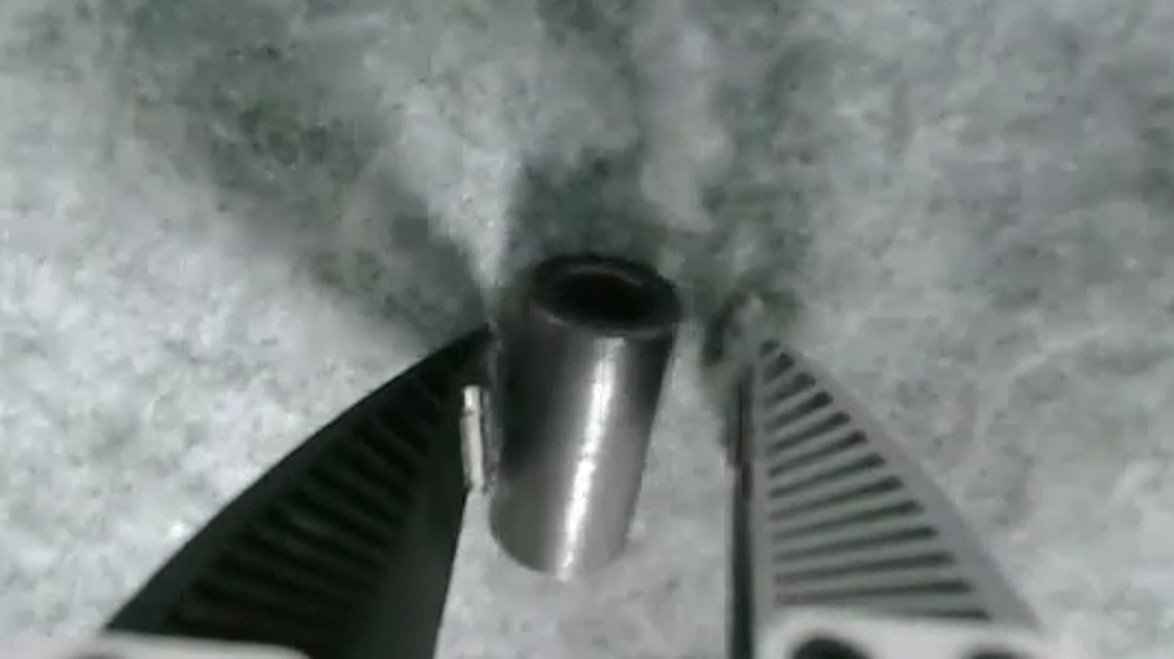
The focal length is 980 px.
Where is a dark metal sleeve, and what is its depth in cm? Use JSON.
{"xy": [574, 415], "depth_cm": 10.9}
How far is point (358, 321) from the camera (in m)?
0.120
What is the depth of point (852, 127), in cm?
10.7
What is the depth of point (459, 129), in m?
0.109
